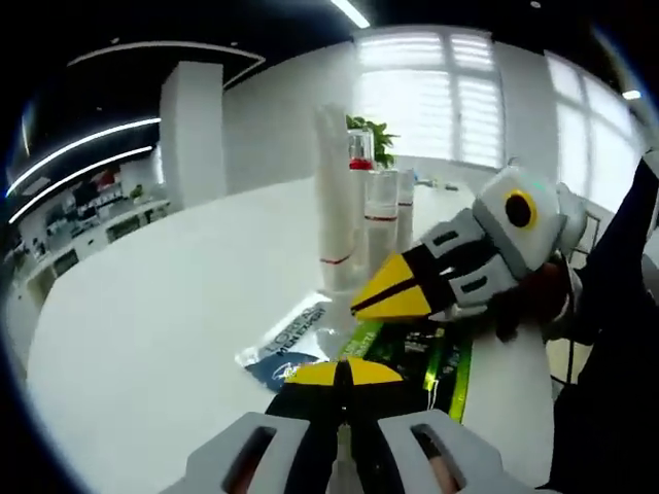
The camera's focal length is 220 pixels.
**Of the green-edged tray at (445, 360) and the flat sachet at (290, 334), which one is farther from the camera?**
the flat sachet

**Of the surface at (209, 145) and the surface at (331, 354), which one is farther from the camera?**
the surface at (209, 145)

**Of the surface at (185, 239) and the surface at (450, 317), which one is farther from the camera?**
the surface at (185, 239)

